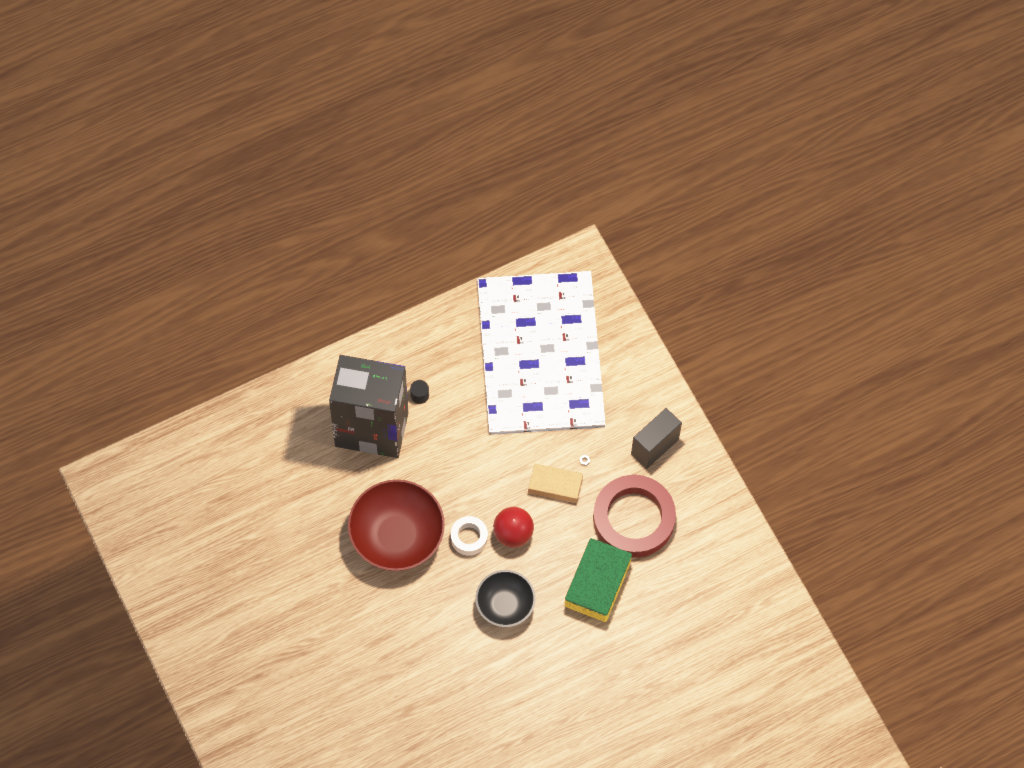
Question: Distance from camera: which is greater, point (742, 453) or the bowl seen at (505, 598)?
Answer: point (742, 453)

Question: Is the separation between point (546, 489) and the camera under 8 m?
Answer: yes

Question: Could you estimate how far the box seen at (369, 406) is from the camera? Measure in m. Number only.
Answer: 3.74

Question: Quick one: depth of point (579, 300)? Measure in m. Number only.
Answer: 3.99

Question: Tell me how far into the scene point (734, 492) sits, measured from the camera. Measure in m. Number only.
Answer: 3.89

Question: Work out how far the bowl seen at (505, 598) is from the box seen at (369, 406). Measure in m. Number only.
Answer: 0.33

